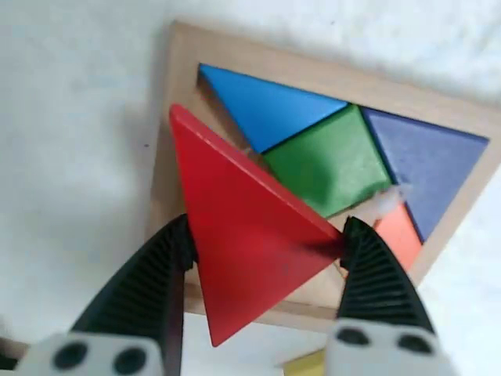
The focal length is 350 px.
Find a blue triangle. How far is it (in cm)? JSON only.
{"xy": [270, 111], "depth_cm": 11.7}
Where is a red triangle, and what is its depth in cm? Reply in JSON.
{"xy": [258, 236], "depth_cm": 11.9}
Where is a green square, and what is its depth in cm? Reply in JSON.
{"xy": [331, 166], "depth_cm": 12.8}
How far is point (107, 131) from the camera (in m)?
0.128
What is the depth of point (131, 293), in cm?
9.2
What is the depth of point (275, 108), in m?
0.117
